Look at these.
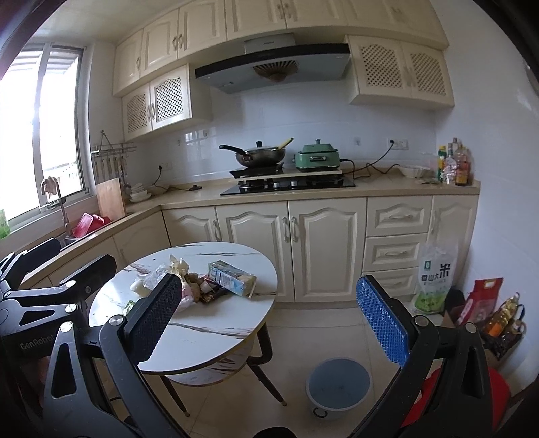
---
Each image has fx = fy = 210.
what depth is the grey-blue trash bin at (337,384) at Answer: About 59.9 cm from the camera.
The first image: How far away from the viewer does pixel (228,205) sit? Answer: Its depth is about 103.7 cm.
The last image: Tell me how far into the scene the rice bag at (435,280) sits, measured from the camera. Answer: Depth: 82.3 cm.
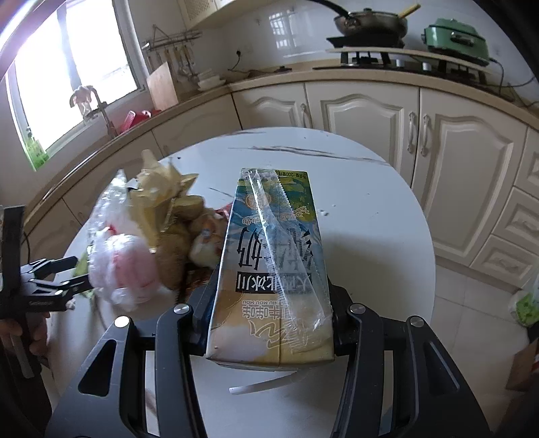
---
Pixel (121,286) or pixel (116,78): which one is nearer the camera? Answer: Pixel (121,286).
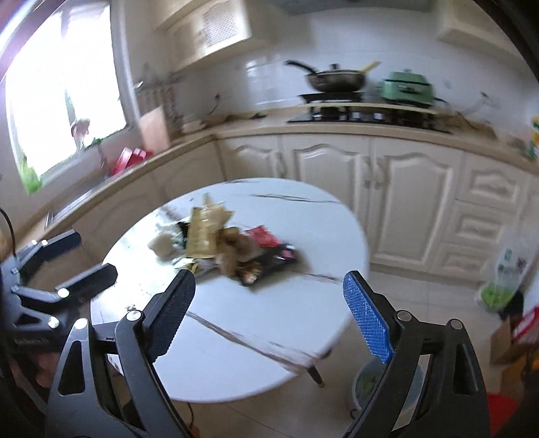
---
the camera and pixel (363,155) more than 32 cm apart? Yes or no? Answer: yes
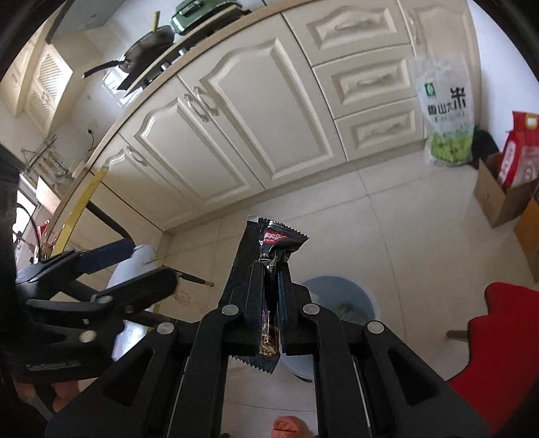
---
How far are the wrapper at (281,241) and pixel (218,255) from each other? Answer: Looks like 90.0 cm.
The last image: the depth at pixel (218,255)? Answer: That's 97.7 cm.
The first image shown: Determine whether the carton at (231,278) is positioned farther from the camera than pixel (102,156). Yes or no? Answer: no
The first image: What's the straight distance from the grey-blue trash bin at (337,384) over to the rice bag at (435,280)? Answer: About 74.2 cm apart.
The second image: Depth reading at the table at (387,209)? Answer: Close to 15.0 cm.
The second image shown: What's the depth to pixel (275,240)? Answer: Pixel (275,240) sits about 9.1 cm away.
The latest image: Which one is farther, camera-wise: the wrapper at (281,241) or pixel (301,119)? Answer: Pixel (301,119), by depth.
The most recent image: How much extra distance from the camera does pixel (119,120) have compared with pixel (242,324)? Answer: Just about 53.4 cm.
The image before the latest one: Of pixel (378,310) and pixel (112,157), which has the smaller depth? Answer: Looks like pixel (378,310).
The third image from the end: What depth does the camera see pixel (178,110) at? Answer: Roughly 66.8 cm from the viewpoint.
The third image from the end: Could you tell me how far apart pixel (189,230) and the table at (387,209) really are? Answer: Estimated: 16.1 cm.
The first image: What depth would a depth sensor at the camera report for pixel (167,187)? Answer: 157.4 cm or so.
